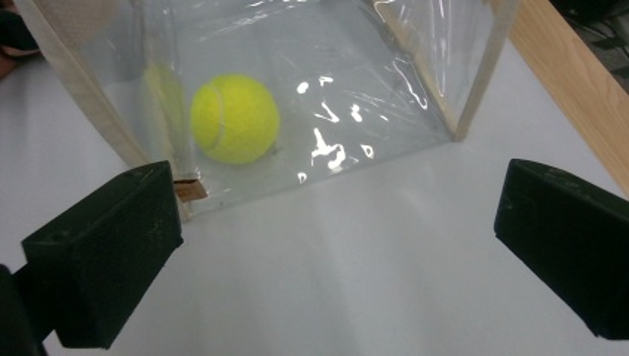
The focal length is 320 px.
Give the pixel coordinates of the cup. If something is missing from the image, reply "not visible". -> not visible
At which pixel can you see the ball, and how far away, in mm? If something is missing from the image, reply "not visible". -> (236, 117), 221 mm
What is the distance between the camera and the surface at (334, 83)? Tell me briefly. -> Around 305 mm.
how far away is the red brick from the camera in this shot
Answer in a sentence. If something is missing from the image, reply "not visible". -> not visible
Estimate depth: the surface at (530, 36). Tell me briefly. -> Estimated at 356 mm.
